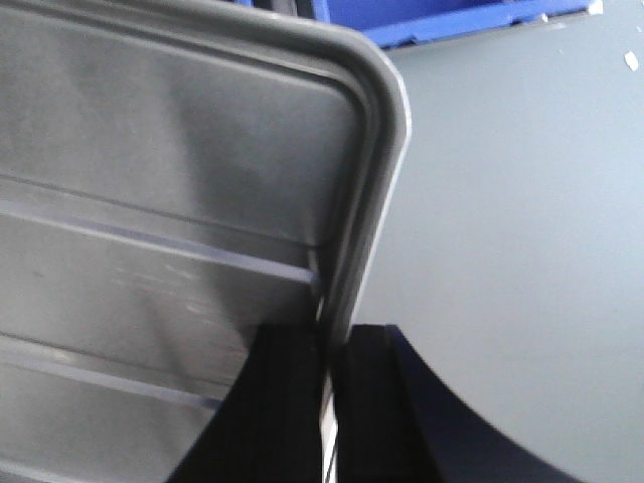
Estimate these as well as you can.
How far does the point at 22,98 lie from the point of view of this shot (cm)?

10.7 cm.

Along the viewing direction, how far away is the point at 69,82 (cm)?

10.3 cm.

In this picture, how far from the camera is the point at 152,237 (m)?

0.118 m.

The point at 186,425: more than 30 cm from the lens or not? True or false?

False.

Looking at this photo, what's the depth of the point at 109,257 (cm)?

11.2 cm.

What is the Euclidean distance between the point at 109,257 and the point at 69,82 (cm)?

3.8 cm.

